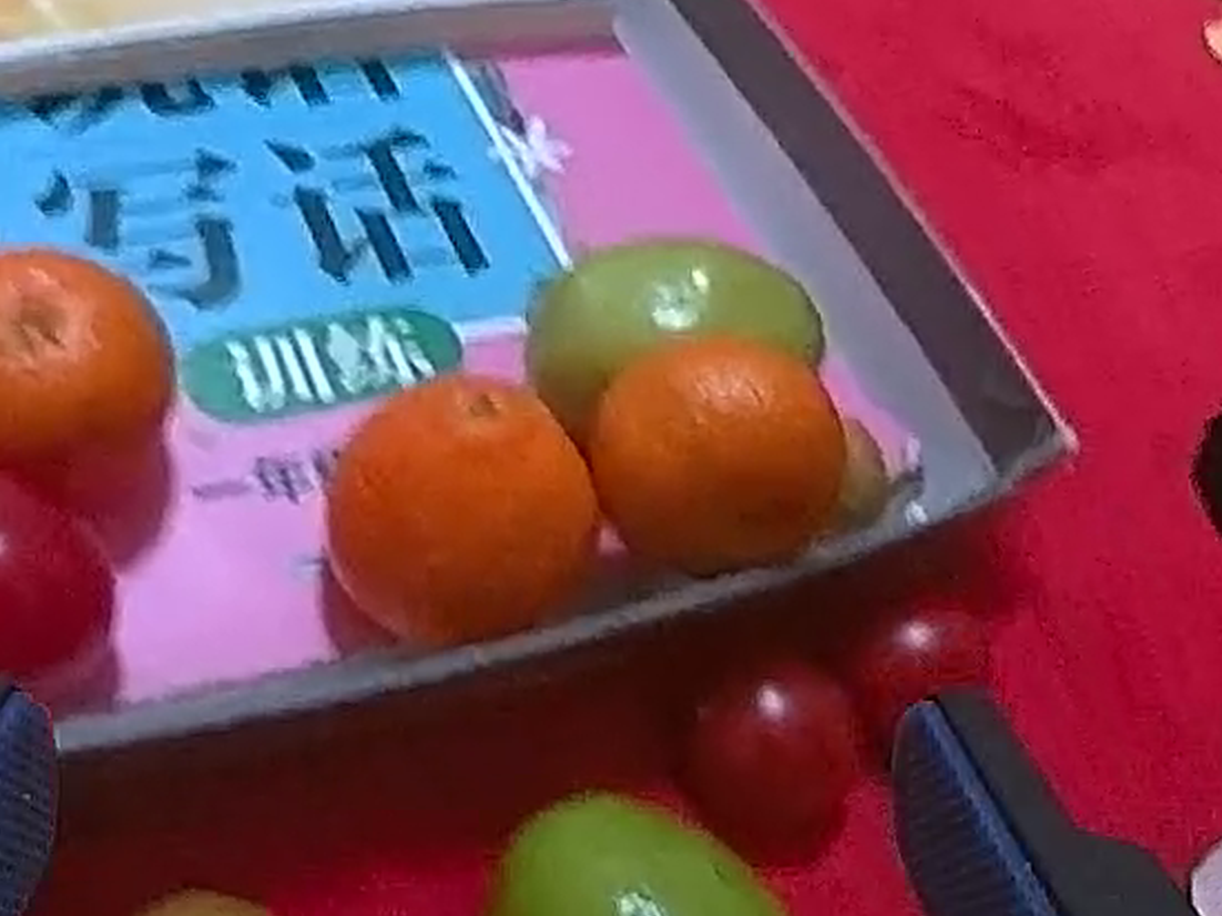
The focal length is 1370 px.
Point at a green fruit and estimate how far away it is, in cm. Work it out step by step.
Location: (657, 298)
Edges: (527, 362), (796, 280)
Size in the image = √((796 - 527)² + (362 - 280)²) = 281 px
Real size ≈ 4.9 cm
Depth = focal length × real size / size in the image = 1370 × 4.9 / 281 = 23.9 cm
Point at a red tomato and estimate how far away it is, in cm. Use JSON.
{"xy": [1, 577], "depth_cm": 17.0}
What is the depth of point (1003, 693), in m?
0.237
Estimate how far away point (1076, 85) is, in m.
0.372
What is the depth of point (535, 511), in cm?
19.1
